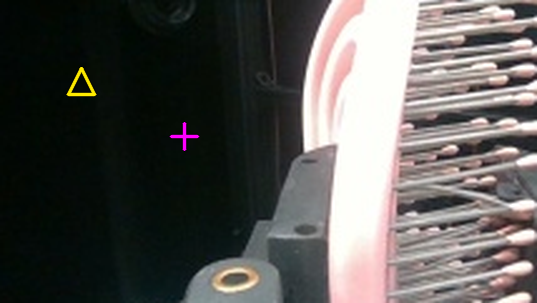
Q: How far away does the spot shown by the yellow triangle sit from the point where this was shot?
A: approx. 1.24 metres
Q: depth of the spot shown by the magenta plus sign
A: approx. 1.44 metres
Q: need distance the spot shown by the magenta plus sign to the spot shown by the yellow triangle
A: approx. 0.29 metres
